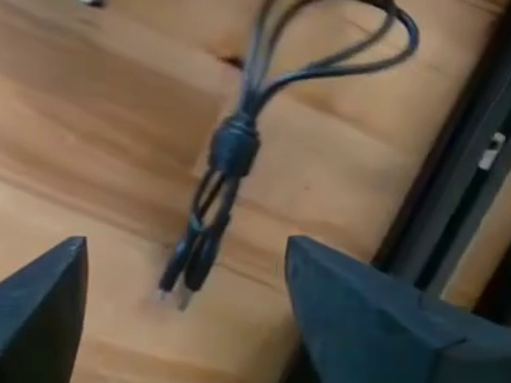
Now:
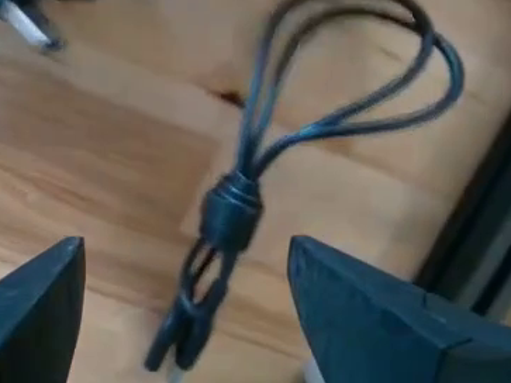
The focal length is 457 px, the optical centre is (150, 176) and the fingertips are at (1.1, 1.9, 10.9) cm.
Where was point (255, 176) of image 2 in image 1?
[255, 114]
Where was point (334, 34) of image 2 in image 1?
[318, 11]
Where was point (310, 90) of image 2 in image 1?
[299, 56]
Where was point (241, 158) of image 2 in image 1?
[243, 102]
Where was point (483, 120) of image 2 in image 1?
[445, 88]
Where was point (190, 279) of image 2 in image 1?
[198, 212]
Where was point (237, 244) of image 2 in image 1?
[239, 168]
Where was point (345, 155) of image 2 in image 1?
[330, 114]
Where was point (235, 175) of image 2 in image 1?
[239, 115]
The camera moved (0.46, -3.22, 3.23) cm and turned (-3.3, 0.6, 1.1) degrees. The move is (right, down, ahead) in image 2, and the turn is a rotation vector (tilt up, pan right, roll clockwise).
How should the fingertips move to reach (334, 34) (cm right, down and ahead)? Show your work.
In image 1: (318, 11)
Lens distortion: small
Without the rotation = (318, 11) rotated by (3.3, -0.6, -1.1) degrees = (313, -22)
Disparity in y = -22 - 34 = -56 px
Pixels from centre = -22 - 176 = -198 px
Depth = (focal length · move down - pixels from centre · move ahead) / disparity = (457 · (-3.22) - (-198) · 3.23) / (-56) = (-1471.54 - (-639.54)) / (-56) = -832 / (-56) = 14.9 cm
Right of the camera = (x - centre x) · depth / focal length = (334 - 150) · 14.9 / 457 = 6.0 cm
Down from the camera = (y - centre y) · depth / focal length = (34 - 176) · 14.9 / 457 = -4.6 cm
From the fingertips = (right, down, depth) - fingertips = (6.0, -4.6, 14.9) - (1.1, 1.9, 10.9) = (4.9, -6.5, 4.0) cm
Is that point where the fingertips would close? no
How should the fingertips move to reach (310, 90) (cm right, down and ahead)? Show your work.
In image 1: (299, 56)
Lens distortion: small
Without the rotation = (299, 56) rotated by (3.3, -0.6, -1.1) degrees = (294, 25)
Disparity in y = 25 - 90 = -65 px
Pixels from centre = 25 - 176 = -151 px
Depth = (focal length · move down - pixels from centre · move ahead) / disparity = (457 · (-3.22) - (-151) · 3.23) / (-65) = (-1471.54 - (-487.73)) / (-65) = -983.81 / (-65) = 15.1 cm
Right of the camera = (x - centre x) · depth / focal length = (310 - 150) · 15.1 / 457 = 5.3 cm
Down from the camera = (y - centre y) · depth / focal length = (90 - 176) · 15.1 / 457 = -2.8 cm
From the fingertips = (right, down, depth) - fingertips = (5.3, -2.8, 15.1) - (1.1, 1.9, 10.9) = (4.2, -4.7, 4.2) cm
Is that point where the fingertips would close? no
